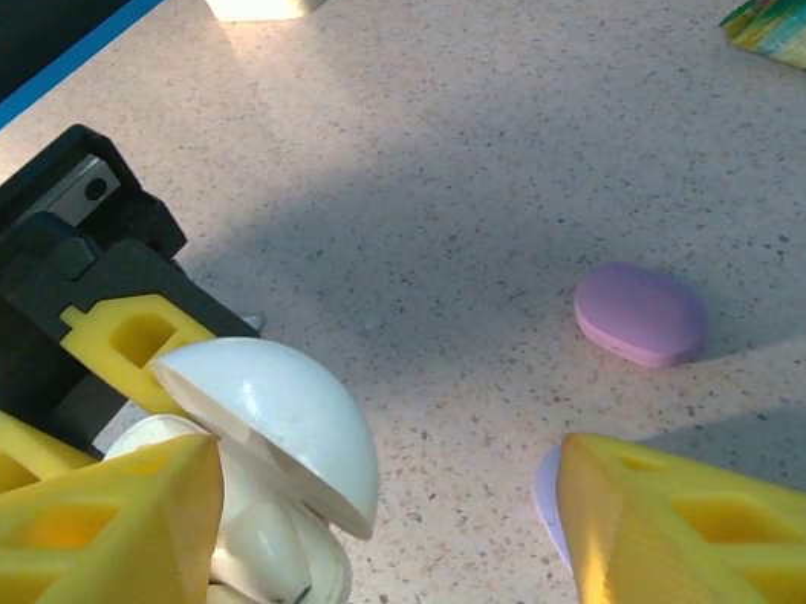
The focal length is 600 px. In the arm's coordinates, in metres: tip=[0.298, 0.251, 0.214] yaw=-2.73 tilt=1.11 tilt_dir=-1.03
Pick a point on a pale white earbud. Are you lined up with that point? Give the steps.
Pale white earbud: at (260, 552)
Where the gripper would land if lowered straight down: (388, 465)
Offset right in the image ≈ -0.022 m
Offset up in the image ≈ -0.011 m
Image right, in the arm's axes = (cos(yaw), sin(yaw)) = (cos(-2.73), sin(-2.73)) = (-0.916, -0.400)
Image up, in the arm's axes = (-sin(yaw), cos(yaw)) = (0.400, -0.916)
Move = offset right × image right + offset up × image up = -0.022 × (-0.916, -0.400) + (-0.011) × (0.400, -0.916) = (0.016, 0.019) m
Target = tip + move = (0.298, 0.251) + (0.016, 0.019) = (0.314, 0.270) m
Distance to move = √(0.016² + 0.019²) = 0.025 m
Lined up (within 0.02 m)? 0.025 ≥ 0.02, so no
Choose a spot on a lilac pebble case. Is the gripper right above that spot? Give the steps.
Lilac pebble case: at (637, 314)
Where the gripper would land if lowered straight down: (388, 465)
Offset right in the image ≈ 0.074 m
Offset up in the image ≈ 0.110 m
Image right, in the arm's axes = (cos(yaw), sin(yaw)) = (cos(-2.73), sin(-2.73)) = (-0.916, -0.400)
Image up, in the arm's axes = (-sin(yaw), cos(yaw)) = (0.400, -0.916)
Move = offset right × image right + offset up × image up = 0.074 × (-0.916, -0.400) + 0.110 × (0.400, -0.916) = (-0.024, -0.130) m
Target = tip + move = (0.298, 0.251) + (-0.024, -0.130) = (0.274, 0.121) m
Distance to move = √((-0.024)² + (-0.130)²) = 0.132 m
Lined up (within 0.02 m)? 0.132 ≥ 0.02, so no
